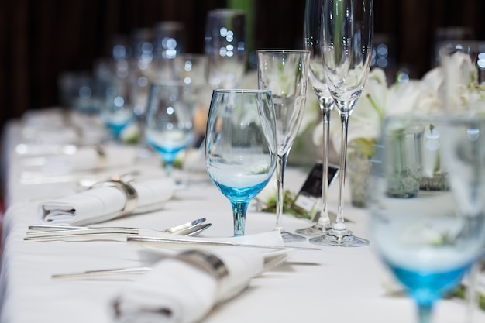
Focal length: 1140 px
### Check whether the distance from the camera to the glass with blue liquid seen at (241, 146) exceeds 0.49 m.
yes

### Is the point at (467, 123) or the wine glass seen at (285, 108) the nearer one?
the point at (467, 123)

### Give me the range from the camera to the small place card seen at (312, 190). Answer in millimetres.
around 1436 mm

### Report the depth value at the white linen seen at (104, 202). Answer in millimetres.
around 1353 mm

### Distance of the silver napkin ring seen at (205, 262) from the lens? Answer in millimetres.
around 1016 mm

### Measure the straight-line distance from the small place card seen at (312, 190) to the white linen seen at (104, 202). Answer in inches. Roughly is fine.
around 10 in

